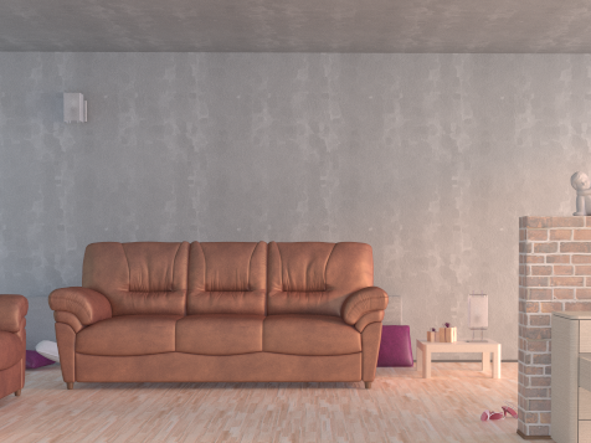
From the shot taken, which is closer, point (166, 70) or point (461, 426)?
point (461, 426)

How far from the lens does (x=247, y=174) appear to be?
29.0 feet

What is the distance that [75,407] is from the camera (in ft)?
20.6

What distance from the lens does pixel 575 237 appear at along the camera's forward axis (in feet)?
16.9

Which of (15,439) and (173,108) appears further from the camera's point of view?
(173,108)

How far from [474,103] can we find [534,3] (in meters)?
1.83

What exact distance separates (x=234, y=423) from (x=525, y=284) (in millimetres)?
1665

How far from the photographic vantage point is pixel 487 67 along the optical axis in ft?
28.9

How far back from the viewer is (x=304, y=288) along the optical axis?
779 cm

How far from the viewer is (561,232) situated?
16.9ft

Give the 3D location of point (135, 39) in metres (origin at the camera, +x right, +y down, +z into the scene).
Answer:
(-1.18, -1.35, 8.34)

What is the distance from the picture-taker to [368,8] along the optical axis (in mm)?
7233

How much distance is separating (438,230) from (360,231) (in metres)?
0.63

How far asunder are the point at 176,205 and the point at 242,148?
69 cm

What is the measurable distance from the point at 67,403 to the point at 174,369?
2.78 feet

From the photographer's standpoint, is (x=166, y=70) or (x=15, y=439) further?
(x=166, y=70)

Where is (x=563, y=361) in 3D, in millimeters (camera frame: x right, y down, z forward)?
(1188, 622, 4821)

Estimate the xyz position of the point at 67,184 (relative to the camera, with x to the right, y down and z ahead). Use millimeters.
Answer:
(-1806, -291, 8852)

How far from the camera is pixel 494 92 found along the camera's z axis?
8.82 meters

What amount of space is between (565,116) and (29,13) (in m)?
4.18

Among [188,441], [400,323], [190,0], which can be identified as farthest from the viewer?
[400,323]

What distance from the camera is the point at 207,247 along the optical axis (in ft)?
25.9

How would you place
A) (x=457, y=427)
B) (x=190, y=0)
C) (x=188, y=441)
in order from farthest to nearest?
(x=190, y=0) → (x=457, y=427) → (x=188, y=441)
